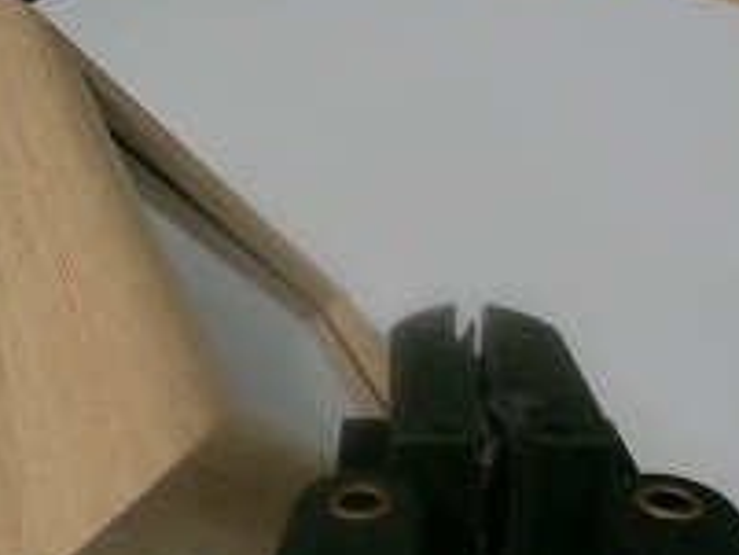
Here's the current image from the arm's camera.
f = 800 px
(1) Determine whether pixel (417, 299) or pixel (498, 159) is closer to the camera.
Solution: Pixel (417, 299)
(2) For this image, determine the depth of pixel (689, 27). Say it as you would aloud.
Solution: Thirteen inches
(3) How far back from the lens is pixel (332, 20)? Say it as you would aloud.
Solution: Fifteen inches
